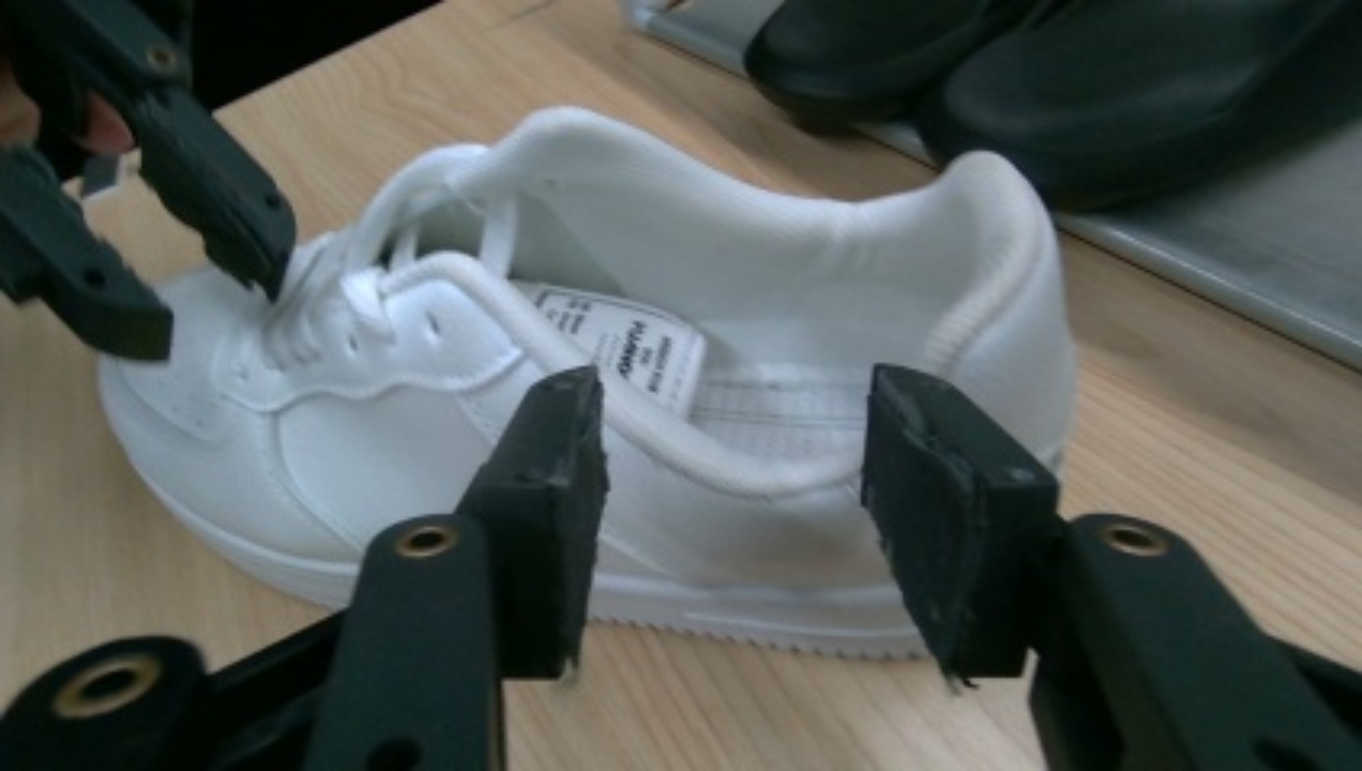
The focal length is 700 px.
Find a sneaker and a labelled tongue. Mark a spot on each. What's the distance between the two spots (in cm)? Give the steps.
Sneaker: pixel (554, 248), depth ≈ 17.1 cm
Labelled tongue: pixel (640, 342), depth ≈ 16.8 cm
Gap in the image plane ≈ 3.1 cm
Depth gap = 17.1 − 16.8 = 0.3 cm
Total distance = √(gap in the image plane² + depth gap²) = √(3.1² + 0.3²) = 3.1 cm
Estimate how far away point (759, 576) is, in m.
0.151
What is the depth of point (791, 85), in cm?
26.7
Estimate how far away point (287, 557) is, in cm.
18.4
